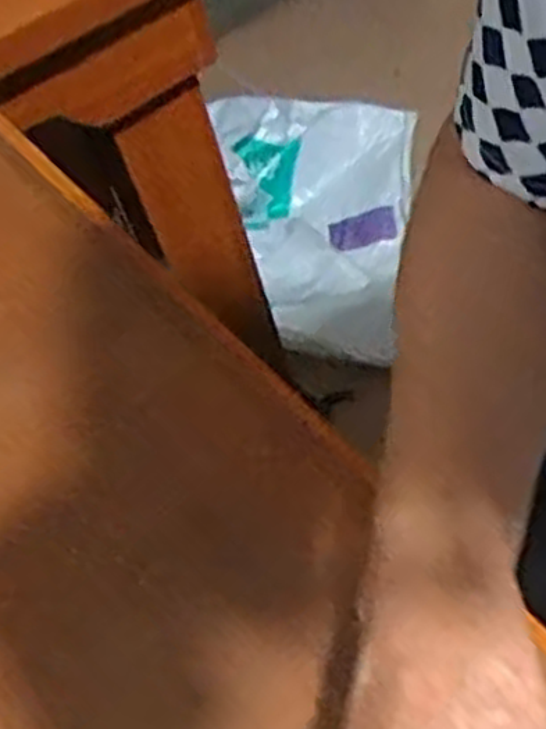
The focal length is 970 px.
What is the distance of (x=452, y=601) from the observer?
25.0 centimetres

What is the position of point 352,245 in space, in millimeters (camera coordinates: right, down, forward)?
(107, -159, 1286)

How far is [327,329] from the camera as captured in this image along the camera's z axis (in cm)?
112.8

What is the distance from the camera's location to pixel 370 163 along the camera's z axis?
1.357 metres

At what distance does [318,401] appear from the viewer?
113.0cm

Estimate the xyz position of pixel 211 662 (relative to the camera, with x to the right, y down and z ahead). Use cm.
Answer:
(-2.0, 10.3, 35.4)

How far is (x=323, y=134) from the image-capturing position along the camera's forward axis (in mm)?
1342

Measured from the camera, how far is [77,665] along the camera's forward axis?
36.3 cm

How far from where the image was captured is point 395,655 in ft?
0.807

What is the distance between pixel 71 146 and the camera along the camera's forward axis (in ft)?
2.375

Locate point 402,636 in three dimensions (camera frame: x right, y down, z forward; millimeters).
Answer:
(33, 68, 248)

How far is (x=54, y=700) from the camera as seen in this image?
1.168 ft

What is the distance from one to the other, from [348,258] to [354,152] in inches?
9.12
